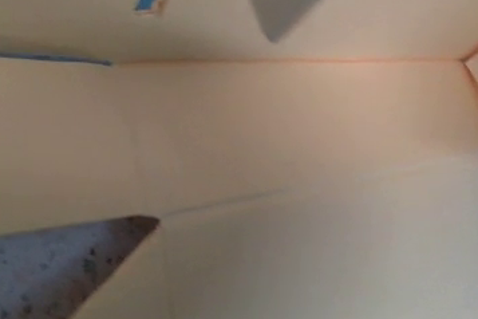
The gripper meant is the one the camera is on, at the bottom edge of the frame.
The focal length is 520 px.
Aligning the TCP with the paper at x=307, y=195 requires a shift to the right.
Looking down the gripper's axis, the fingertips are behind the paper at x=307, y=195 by 6.4 cm.
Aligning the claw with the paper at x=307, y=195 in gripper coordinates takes 2.2 cm to the right and 2.2 cm down.
